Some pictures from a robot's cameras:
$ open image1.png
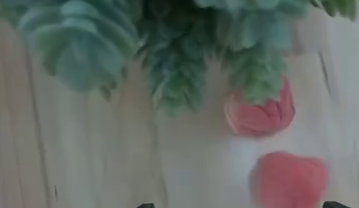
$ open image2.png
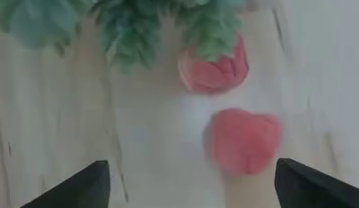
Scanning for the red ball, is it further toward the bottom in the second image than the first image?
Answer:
no
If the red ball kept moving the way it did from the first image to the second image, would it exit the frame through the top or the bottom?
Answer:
the top
